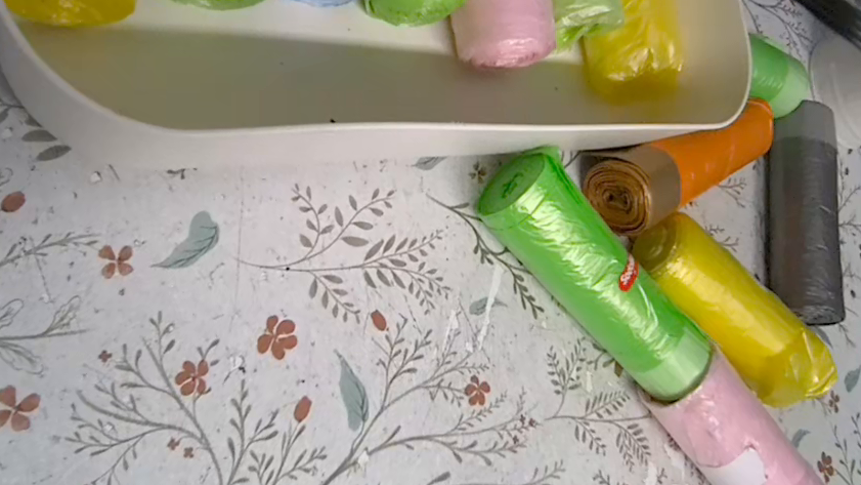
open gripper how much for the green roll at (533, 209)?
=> That'd be about 4.0 cm.
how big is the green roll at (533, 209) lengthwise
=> Probably 15.1 cm.
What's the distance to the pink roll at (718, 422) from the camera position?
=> It's 35.7 cm away.
